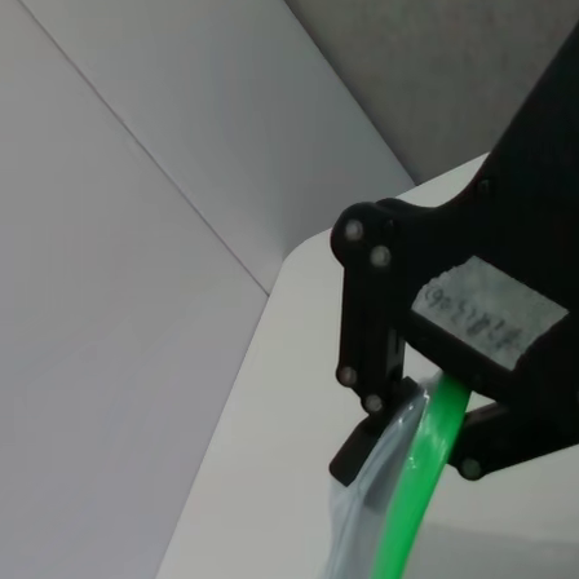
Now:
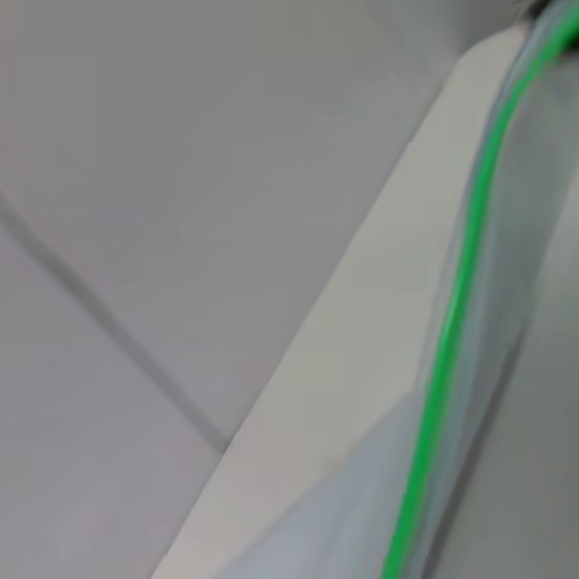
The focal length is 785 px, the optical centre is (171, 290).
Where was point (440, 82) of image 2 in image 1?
[266, 281]
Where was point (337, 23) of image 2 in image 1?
[158, 246]
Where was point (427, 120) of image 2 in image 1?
[259, 320]
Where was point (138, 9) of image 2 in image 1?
out of view
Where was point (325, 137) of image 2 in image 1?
[159, 358]
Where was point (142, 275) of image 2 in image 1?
out of view
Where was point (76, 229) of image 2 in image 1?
out of view
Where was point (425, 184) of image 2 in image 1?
[262, 391]
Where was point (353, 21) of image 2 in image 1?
[173, 241]
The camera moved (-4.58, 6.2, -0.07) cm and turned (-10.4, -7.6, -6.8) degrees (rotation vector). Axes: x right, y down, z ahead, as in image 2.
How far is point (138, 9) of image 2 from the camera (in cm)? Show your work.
Match in image 1: out of view, so can't triangulate
Depth by eye ≈ 48.9 cm
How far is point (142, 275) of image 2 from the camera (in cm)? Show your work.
Match in image 1: out of view, so can't triangulate
Depth by eye ≈ 47.1 cm
